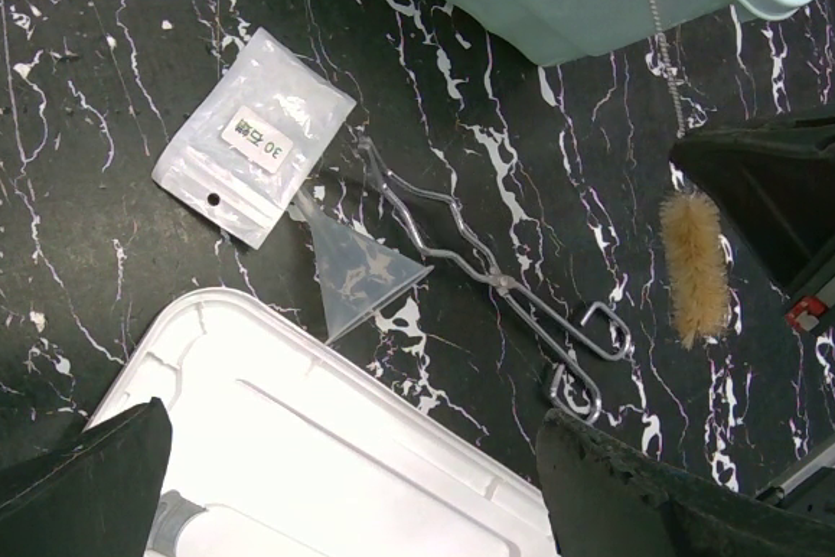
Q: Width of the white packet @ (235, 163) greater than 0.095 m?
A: no
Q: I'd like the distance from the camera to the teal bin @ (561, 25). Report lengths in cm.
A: 32.5 cm
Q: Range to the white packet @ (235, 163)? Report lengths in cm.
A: 28.9 cm
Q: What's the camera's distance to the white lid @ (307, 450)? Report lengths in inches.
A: 12.4 in
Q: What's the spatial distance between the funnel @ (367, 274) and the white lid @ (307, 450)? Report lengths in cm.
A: 9.7 cm
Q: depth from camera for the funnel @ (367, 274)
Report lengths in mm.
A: 331 mm
